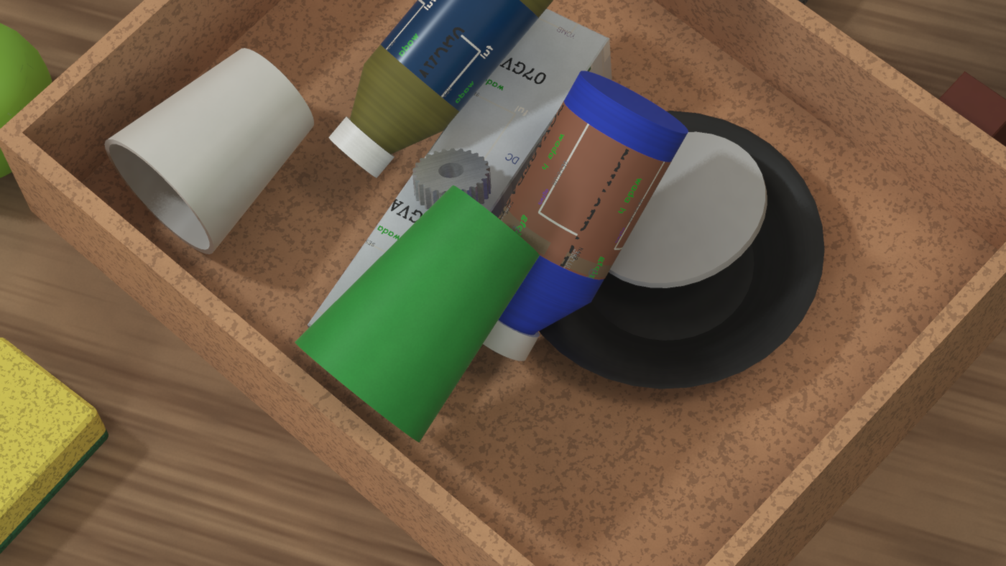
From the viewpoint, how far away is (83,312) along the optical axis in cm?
125.3

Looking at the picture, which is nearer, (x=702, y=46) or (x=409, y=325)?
(x=409, y=325)

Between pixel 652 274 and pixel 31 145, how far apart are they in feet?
0.973

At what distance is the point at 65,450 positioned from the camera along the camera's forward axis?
3.910ft

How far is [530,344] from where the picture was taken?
1193 millimetres

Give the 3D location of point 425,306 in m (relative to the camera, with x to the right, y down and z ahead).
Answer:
(-0.034, 0.010, 1.113)

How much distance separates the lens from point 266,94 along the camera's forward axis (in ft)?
4.025

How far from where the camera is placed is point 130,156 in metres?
1.255

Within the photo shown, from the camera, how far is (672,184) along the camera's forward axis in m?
1.231

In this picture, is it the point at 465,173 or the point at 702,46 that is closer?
the point at 465,173

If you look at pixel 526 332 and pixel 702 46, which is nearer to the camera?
pixel 526 332

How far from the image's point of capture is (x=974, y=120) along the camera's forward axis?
4.038 feet

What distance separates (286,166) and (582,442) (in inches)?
8.29

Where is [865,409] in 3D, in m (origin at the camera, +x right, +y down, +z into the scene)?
(0.157, 0.055, 1.121)

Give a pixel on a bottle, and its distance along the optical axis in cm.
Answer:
(429, 73), 120.7 cm

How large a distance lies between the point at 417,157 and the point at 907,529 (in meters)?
0.303

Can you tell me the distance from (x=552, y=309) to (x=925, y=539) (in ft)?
0.650

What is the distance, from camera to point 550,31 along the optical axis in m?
1.256
